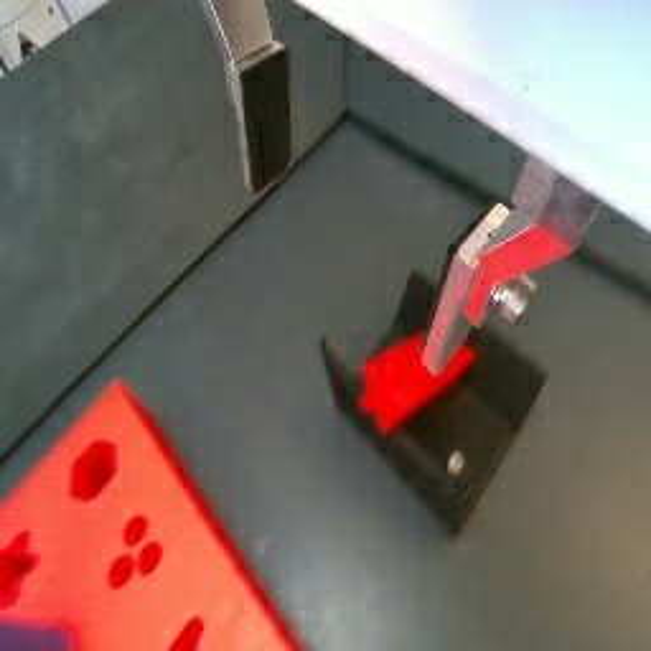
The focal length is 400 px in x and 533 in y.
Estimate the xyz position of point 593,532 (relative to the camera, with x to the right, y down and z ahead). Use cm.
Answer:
(18.5, 10.3, 26.4)

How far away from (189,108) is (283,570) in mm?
361

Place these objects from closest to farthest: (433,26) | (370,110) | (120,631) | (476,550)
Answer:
1. (433,26)
2. (120,631)
3. (476,550)
4. (370,110)

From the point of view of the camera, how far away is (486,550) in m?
0.272

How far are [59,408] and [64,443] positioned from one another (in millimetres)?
100

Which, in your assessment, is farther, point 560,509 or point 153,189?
point 153,189

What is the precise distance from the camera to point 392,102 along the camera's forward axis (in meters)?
0.458

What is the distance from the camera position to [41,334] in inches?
15.21

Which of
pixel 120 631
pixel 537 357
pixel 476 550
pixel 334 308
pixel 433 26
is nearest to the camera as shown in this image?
pixel 433 26

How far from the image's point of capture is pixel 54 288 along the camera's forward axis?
0.389 metres

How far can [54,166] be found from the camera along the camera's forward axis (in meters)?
0.386

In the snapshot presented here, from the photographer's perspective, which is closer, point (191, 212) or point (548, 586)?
point (548, 586)

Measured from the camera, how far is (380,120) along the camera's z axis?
1.544ft

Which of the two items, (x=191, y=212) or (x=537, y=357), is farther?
(x=191, y=212)

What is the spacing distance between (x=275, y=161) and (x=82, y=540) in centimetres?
25.5

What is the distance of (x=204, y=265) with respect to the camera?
444mm

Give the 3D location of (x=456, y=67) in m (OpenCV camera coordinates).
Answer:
(0.026, -0.037, 0.075)

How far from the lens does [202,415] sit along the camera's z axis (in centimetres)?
36.2

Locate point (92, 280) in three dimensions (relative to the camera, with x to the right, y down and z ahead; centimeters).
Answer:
(-22.8, -3.6, 40.1)

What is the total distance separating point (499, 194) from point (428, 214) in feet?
0.227

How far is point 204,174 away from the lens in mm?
438

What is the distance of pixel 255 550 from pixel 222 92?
0.357 metres

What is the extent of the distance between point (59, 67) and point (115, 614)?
376 millimetres
